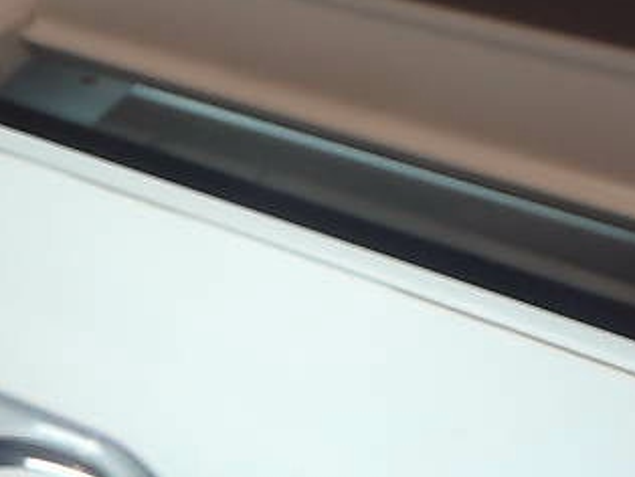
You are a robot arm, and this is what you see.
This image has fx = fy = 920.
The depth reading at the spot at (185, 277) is 13 inches.
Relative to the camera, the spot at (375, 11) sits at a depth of 15 inches.
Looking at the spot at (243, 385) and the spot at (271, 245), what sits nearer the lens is the spot at (243, 385).
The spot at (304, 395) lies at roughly 12 inches from the camera.
